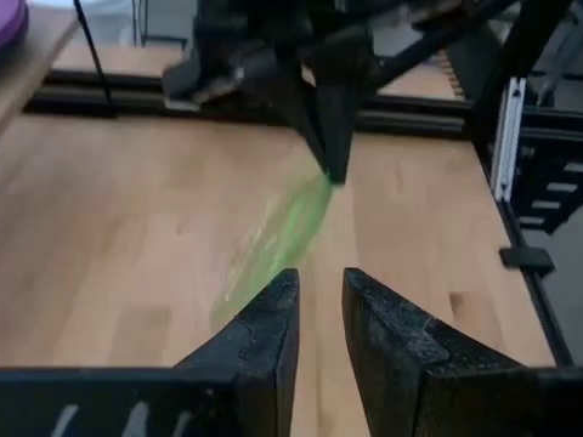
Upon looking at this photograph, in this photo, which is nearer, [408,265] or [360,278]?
[360,278]

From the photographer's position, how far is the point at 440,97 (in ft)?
1.947

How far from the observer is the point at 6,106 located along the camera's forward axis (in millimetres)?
318

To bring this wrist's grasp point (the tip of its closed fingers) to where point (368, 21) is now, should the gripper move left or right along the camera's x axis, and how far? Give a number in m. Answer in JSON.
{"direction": "right", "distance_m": 0.030}

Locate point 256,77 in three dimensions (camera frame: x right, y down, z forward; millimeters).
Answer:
(-19, -78, 217)

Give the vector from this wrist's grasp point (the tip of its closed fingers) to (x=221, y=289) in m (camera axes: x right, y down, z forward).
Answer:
(-0.079, 0.051, 0.281)

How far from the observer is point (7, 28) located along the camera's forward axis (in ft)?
1.087

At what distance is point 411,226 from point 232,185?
0.217 metres

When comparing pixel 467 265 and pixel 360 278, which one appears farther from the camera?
pixel 467 265

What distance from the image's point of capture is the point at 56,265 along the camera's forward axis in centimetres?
39.4

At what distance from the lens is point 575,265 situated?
1.350m

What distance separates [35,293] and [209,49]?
300 millimetres

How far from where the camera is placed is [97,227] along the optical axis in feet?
1.395

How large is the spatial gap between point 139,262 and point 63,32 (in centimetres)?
24.4

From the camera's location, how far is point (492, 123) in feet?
1.806

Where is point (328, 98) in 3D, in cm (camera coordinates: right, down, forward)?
(2.0, -6.6, 21.7)

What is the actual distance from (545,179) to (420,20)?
51.4 cm

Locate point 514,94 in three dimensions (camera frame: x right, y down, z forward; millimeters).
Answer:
(284, -159, 501)

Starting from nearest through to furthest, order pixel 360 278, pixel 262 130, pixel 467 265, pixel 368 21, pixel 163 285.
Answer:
pixel 360 278 → pixel 368 21 → pixel 163 285 → pixel 467 265 → pixel 262 130

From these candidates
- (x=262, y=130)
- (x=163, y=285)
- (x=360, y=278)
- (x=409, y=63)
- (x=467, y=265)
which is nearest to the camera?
(x=360, y=278)

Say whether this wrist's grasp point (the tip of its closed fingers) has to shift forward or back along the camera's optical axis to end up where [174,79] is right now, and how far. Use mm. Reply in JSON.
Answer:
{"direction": "forward", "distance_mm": 127}

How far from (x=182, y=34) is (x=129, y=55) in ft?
0.400

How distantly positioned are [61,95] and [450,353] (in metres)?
0.610

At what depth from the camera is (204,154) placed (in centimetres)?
50.4

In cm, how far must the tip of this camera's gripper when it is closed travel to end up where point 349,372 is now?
27.1

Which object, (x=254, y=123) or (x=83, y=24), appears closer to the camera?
(x=83, y=24)

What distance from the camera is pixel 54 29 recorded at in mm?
391
